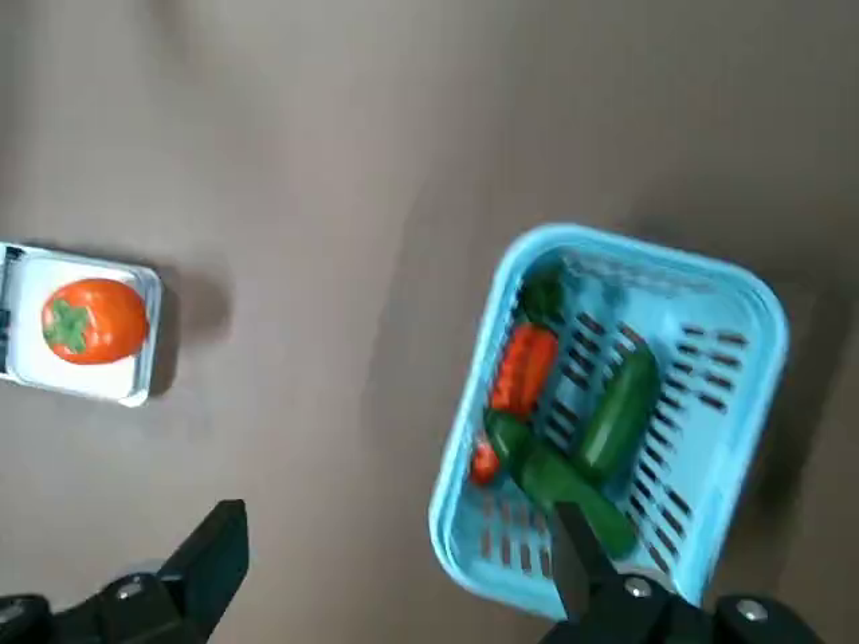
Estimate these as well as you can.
### Rotating the image by a half turn, which half holds the orange-red tomato located at (94,318), right or left? Format: JSON
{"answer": "right"}

### Does hugging the left side of the frame give less or more clearance from the basket located at (712,321) than hugging the right side? Format: JSON
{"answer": "more"}

